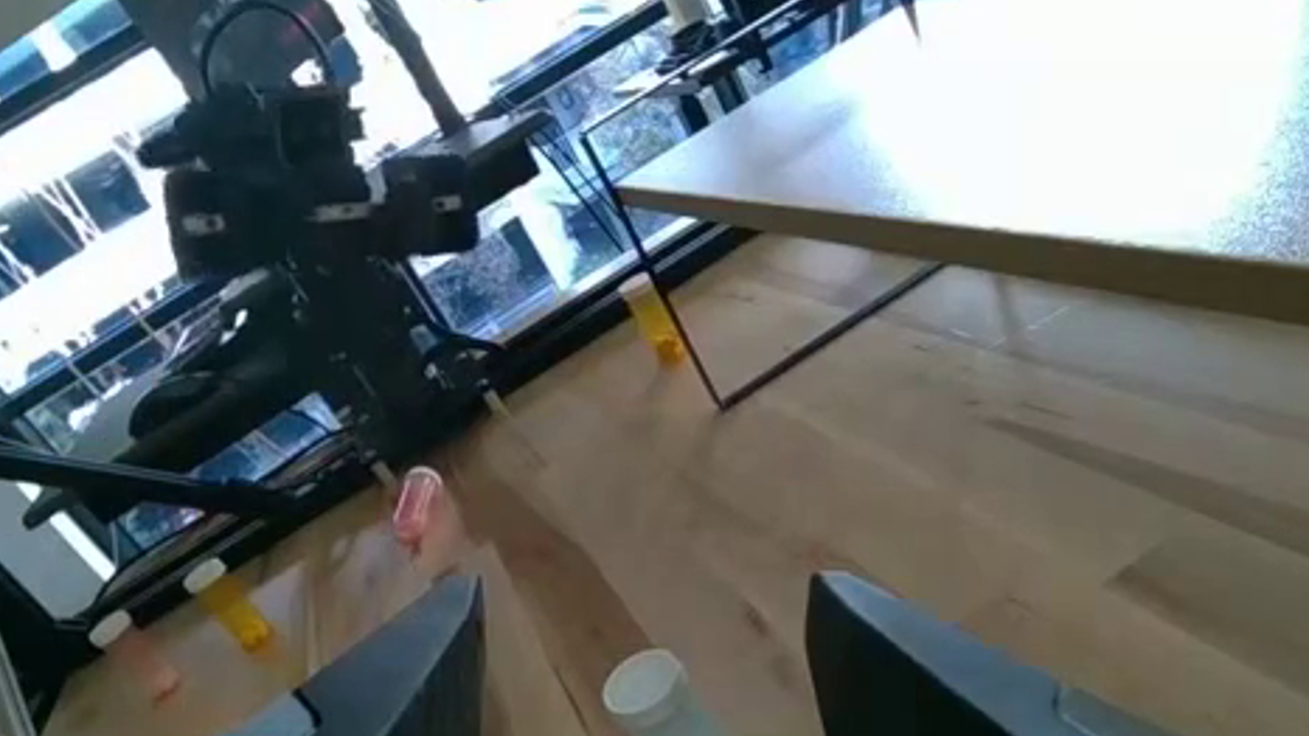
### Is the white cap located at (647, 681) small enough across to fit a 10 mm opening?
no

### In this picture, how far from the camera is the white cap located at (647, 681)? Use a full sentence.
The white cap located at (647, 681) is at a depth of 285 mm.

